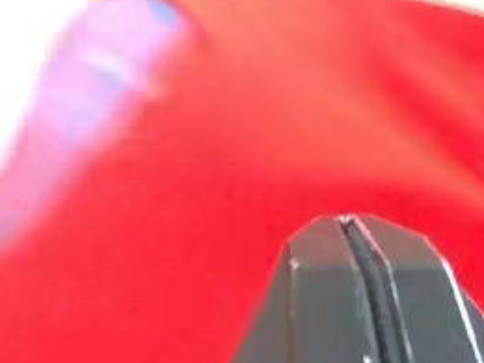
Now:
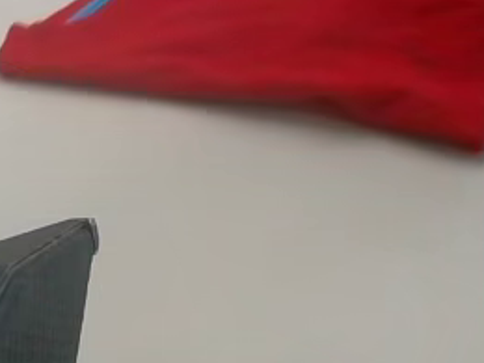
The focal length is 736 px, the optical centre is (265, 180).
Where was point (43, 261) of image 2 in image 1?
on the gripper
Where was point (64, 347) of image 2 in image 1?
on the gripper
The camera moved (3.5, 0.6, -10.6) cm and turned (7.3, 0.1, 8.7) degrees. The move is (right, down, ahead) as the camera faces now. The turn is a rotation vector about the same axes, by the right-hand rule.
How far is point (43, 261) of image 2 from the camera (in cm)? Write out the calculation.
Match in image 1: it moves with the camera, so can't triangulate
Depth by eye: about 8.1 cm
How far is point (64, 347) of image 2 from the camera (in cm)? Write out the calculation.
Match in image 1: it moves with the camera, so can't triangulate
Depth by eye: about 8.5 cm
